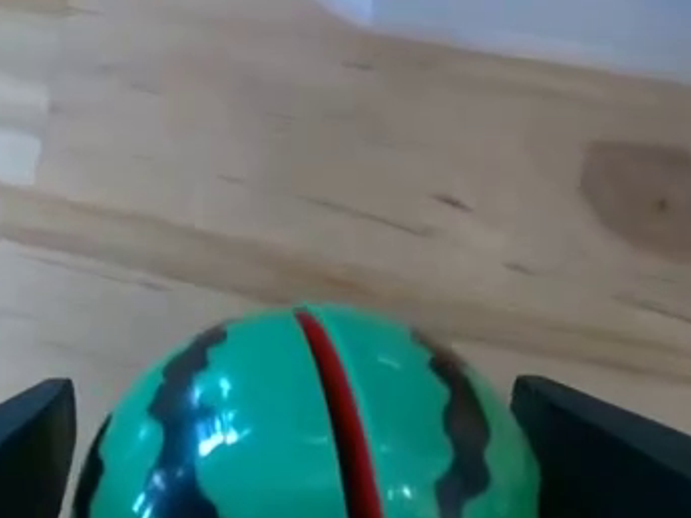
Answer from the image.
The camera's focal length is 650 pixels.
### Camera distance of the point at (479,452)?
Its depth is about 0.077 m.

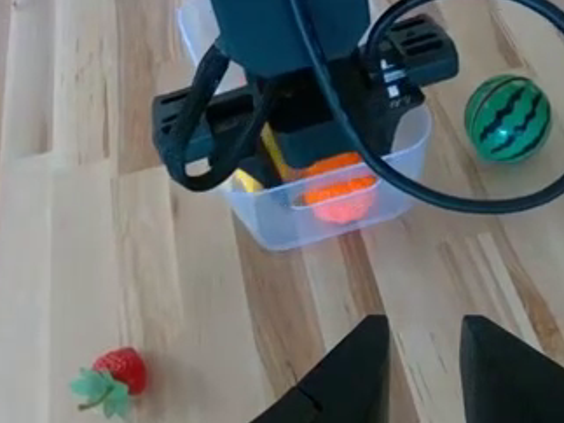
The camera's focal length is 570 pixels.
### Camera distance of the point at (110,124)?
Its depth is about 0.512 m.

